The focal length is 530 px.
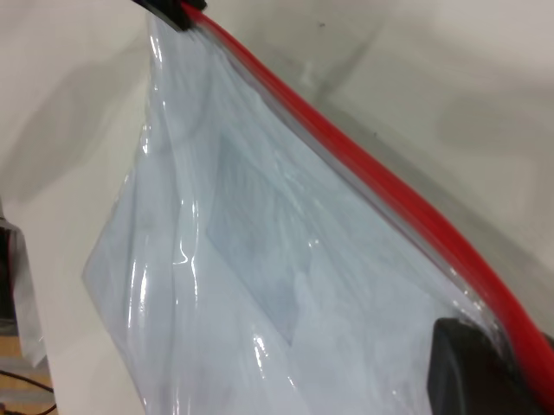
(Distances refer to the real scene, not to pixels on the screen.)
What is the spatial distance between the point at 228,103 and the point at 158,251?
109 millimetres

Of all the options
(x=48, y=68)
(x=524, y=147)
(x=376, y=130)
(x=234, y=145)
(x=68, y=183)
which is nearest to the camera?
(x=524, y=147)

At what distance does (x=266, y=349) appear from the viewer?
28.2 centimetres

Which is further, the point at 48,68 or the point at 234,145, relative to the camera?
the point at 48,68

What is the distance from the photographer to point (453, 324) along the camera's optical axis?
0.120 m

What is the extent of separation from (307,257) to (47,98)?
0.384 meters

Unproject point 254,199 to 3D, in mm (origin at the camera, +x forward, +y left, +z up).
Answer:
(312, 11, 8)

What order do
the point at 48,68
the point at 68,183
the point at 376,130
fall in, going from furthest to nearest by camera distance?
the point at 48,68, the point at 68,183, the point at 376,130

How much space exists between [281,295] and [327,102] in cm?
11.0

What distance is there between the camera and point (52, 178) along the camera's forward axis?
1.585 feet

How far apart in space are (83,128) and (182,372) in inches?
10.21

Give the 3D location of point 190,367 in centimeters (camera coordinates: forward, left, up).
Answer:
(30.9, 4.8, -9.1)

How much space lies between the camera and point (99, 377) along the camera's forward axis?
362 millimetres

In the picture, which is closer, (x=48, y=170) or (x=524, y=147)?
(x=524, y=147)

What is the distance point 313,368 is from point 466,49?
0.556ft

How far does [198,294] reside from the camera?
1.063 ft

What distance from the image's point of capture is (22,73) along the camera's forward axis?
1.961ft

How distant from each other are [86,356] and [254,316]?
0.157 metres

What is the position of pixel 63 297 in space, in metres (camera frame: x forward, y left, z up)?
(0.419, 0.165, -0.068)

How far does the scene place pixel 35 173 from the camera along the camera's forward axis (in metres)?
0.507

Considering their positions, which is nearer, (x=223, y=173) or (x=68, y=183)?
(x=223, y=173)

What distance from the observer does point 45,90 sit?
21.43 inches

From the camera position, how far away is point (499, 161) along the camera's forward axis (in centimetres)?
22.3
